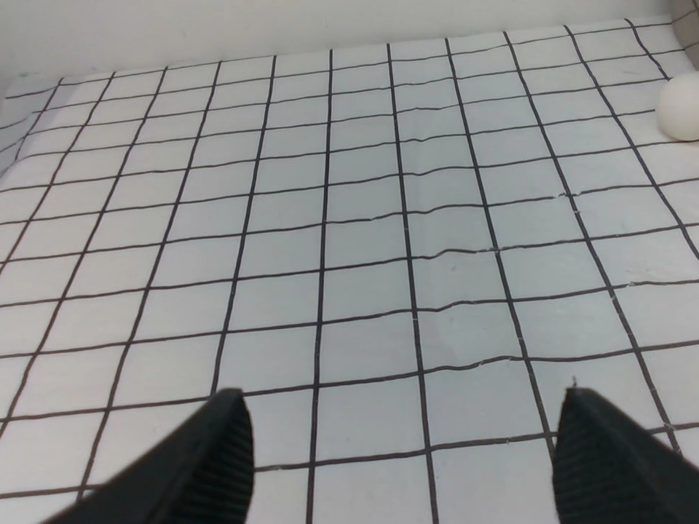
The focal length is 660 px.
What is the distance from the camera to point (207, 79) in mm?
560

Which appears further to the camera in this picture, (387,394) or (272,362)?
(272,362)

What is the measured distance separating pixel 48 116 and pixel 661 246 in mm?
470

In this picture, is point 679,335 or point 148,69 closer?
point 679,335

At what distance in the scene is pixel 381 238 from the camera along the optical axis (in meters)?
0.37

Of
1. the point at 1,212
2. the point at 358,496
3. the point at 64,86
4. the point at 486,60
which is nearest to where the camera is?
the point at 358,496

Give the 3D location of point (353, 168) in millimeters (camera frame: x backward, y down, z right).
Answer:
(-429, -61, 3)

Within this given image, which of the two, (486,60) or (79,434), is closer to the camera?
(79,434)

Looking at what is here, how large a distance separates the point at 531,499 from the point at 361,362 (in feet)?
0.32

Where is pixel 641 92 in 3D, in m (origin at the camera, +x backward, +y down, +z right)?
(-0.444, -0.117, 0.200)

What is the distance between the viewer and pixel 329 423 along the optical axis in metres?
0.28

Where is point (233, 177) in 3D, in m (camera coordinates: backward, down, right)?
(-0.442, -0.056, -0.076)

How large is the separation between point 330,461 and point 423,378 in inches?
2.19

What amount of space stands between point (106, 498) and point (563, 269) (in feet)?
0.94

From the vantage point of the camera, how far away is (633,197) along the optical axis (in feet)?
1.19

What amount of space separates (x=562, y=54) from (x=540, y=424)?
0.34 m

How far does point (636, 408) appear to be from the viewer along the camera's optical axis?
0.26 metres

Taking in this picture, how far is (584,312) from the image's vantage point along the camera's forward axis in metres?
0.31

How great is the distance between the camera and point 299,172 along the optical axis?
1.432ft

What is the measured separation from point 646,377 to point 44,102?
515 mm

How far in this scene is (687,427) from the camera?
0.25 meters

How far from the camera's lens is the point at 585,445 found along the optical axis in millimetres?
100

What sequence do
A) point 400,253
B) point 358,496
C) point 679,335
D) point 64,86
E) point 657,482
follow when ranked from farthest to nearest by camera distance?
point 64,86 > point 400,253 > point 679,335 > point 358,496 > point 657,482
